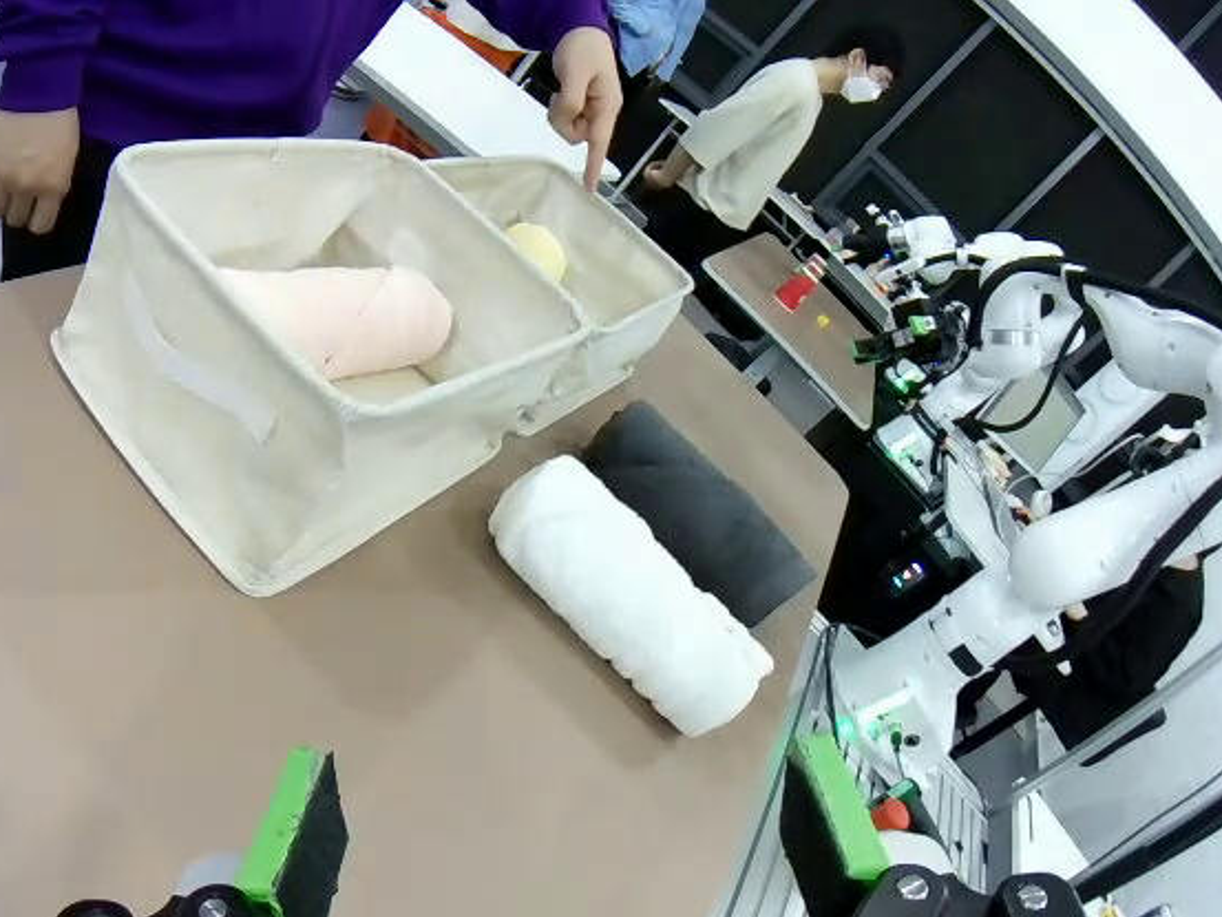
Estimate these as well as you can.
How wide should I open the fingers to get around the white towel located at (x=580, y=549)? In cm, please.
7.8 cm
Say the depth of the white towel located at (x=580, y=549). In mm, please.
505 mm
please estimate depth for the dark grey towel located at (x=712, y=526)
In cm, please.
64.0 cm
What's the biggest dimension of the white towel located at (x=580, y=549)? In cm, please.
20.6 cm
